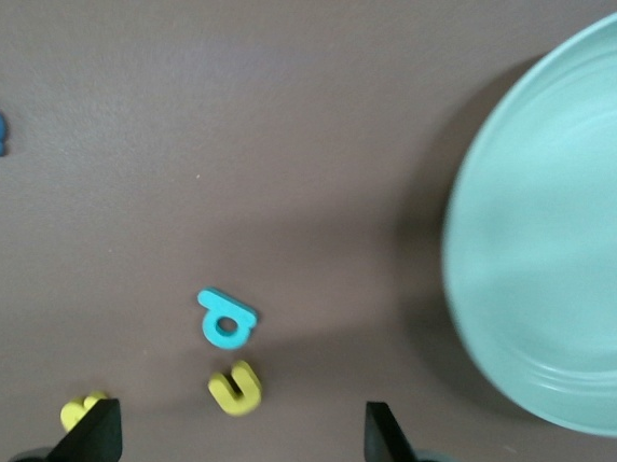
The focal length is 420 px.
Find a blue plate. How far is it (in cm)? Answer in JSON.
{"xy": [529, 252], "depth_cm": 20.4}
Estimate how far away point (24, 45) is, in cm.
19.1
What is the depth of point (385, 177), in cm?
20.4
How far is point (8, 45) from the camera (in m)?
0.191
